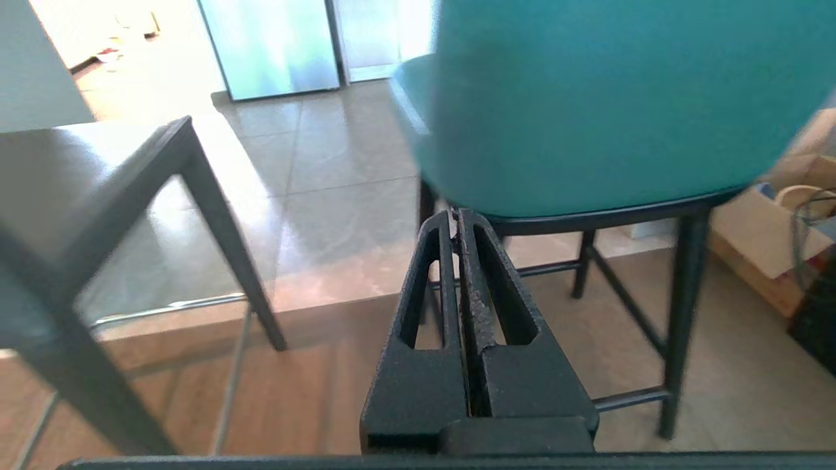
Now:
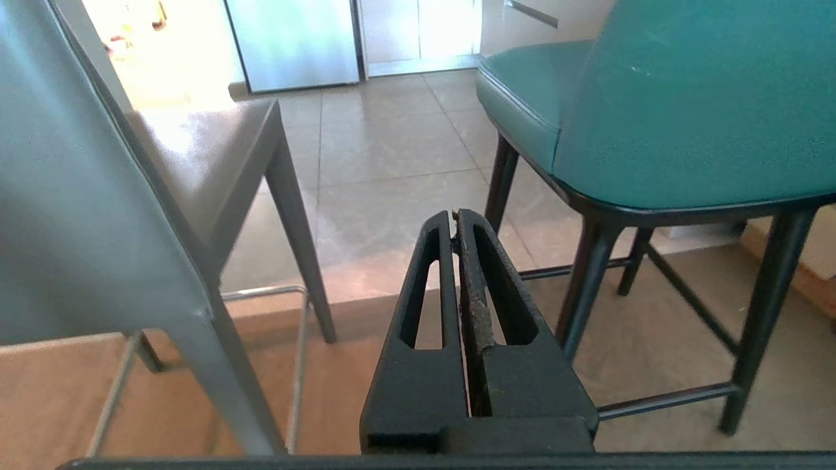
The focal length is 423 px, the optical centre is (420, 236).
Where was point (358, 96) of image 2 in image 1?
[337, 102]
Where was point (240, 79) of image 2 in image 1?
[222, 88]
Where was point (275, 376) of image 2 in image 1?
[223, 385]
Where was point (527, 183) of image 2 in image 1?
hidden
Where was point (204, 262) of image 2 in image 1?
[45, 282]
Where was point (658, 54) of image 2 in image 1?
[476, 66]
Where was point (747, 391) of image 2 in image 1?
[677, 396]
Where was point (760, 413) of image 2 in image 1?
[701, 416]
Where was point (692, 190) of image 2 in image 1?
[551, 198]
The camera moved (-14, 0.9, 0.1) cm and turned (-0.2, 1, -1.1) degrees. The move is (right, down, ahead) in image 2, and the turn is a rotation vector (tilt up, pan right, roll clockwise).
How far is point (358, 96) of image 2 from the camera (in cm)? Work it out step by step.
Same point in image 1: (337, 102)
Lens distortion: small
Corrected for the turn = (337, 102) rotated by (0.2, -1, 1.1) degrees = (332, 98)
Parallax in x = 332 − 358 = -26 px
Pixels from centre = 332 − 420 = -88 px
Depth = (focal length × move right − pixels from centre × move ahead) ÷ parallax = (423 × (-14) − (-88) × 0.1) ÷ (-26) = (-5922 − (-8.8)) ÷ (-26) = -5913.2 ÷ (-26) = 227.4 cm
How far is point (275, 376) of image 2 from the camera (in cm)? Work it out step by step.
Same point in image 1: (223, 385)
Lens distortion: small
Corrected for the turn = (223, 385) rotated by (0.2, -1, 1.1) degrees = (211, 381)
Parallax in x = 211 − 275 = -64 px
Pixels from centre = 211 − 420 = -209 px
Depth = (focal length × move right − pixels from centre × move ahead) ÷ parallax = (423 × (-14) − (-209) × 0.1) ÷ (-64) = (-5922 − (-20.9)) ÷ (-64) = -5901.1 ÷ (-64) = 92.2 cm
